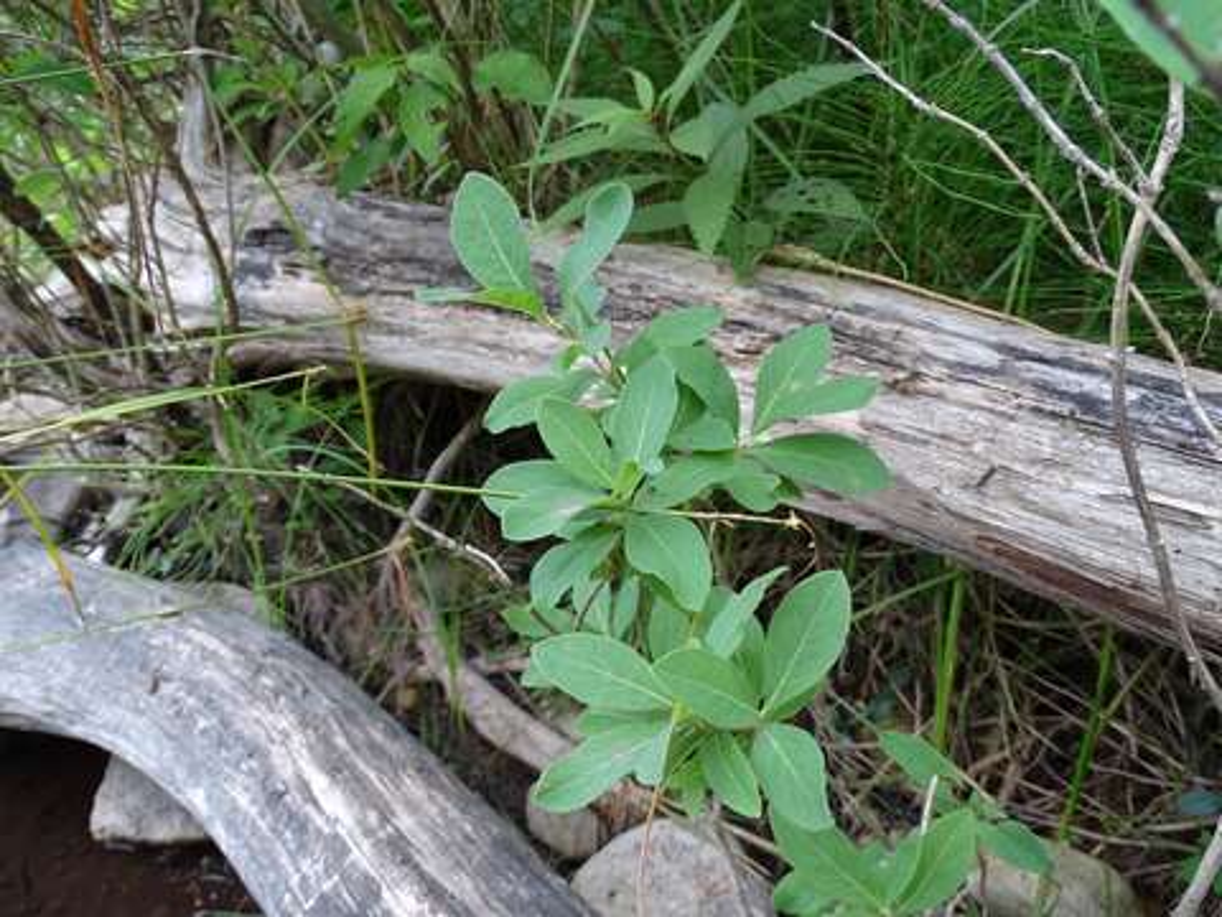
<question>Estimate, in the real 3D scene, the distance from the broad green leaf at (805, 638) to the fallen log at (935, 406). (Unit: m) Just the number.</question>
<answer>0.32</answer>
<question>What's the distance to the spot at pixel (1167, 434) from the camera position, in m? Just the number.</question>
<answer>1.16</answer>
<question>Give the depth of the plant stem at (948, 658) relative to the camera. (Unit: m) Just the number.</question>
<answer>1.34</answer>
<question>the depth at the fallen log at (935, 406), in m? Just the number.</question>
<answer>1.24</answer>
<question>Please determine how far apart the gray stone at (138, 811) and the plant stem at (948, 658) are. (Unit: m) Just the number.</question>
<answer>0.69</answer>
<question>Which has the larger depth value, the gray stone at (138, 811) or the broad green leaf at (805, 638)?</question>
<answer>gray stone</answer>
